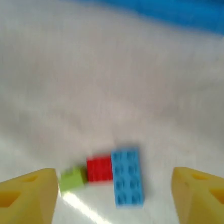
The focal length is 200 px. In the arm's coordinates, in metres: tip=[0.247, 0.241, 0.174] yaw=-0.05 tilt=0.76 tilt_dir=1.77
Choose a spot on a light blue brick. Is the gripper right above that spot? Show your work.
Light blue brick: pixel (127, 177)
Where the gripper would land: (144, 166)
Error right in the picture ≈ -0.017 m
Error up in the picture ≈ -0.012 m
Picture right, in the arm's axes = (cos(yaw), sin(yaw)) = (cos(-0.05), sin(-0.05)) = (0.999, -0.050)
Picture up, in the arm's axes = (-sin(yaw), cos(yaw)) = (0.050, 0.999)
Move = error right · picture right + error up · picture up = -0.017 · (0.999, -0.050) + (-0.012) · (0.050, 0.999) = (-0.018, -0.011) m
Target = tip + move = (0.247, 0.241) + (-0.018, -0.011) = (0.229, 0.230) m
Length of the move = √((-0.018)² + (-0.011)²) = 0.021 m
Lined up (within 0.02 m)? 0.021 ≥ 0.02, so no
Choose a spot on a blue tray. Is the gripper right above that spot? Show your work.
Blue tray: pixel (179, 11)
Where the gripper would land: (144, 166)
Error right in the picture ≈ 0.055 m
Error up in the picture ≈ 0.171 m
Picture right, in the arm's axes = (cos(yaw), sin(yaw)) = (cos(-0.05), sin(-0.05)) = (0.999, -0.050)
Picture up, in the arm's axes = (-sin(yaw), cos(yaw)) = (0.050, 0.999)
Move = error right · picture right + error up · picture up = 0.055 · (0.999, -0.050) + 0.171 · (0.050, 0.999) = (0.063, 0.168) m
Target = tip + move = (0.247, 0.241) + (0.063, 0.168) = (0.310, 0.409) m
Length of the move = √(0.063² + 0.168²) = 0.179 m
Lined up (within 0.02 m)? 0.179 ≥ 0.02, so no
